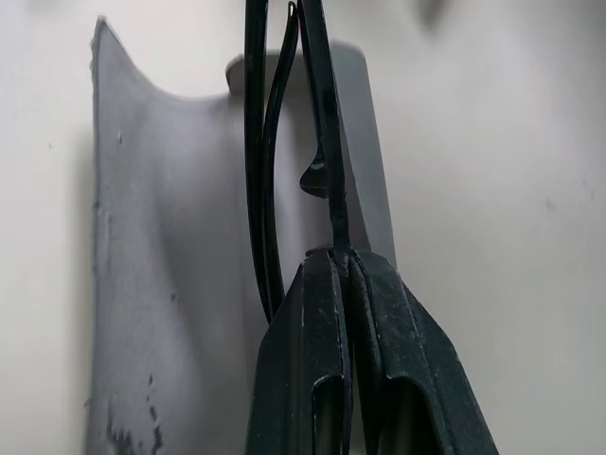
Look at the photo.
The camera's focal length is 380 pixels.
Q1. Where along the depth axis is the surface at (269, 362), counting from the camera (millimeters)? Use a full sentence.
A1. In camera coordinates, the surface at (269, 362) has a depth of 62 millimeters.

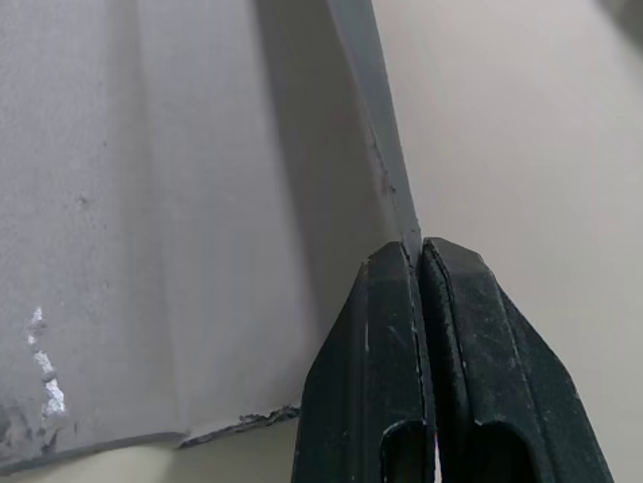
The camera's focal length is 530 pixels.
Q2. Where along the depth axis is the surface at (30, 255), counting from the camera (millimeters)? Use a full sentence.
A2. In camera coordinates, the surface at (30, 255) has a depth of 126 millimeters.

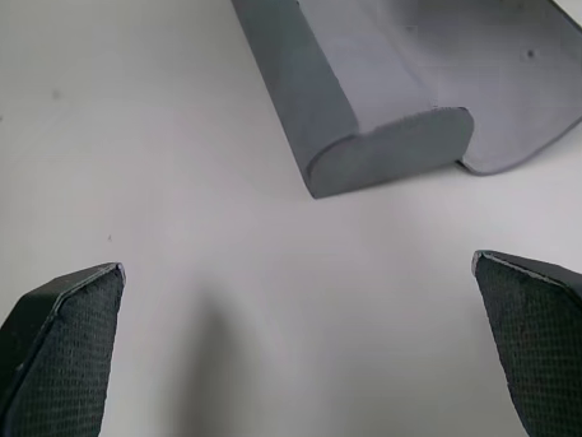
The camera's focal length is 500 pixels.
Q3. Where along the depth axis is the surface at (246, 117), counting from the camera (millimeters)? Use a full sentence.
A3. In camera coordinates, the surface at (246, 117) has a depth of 189 millimeters.

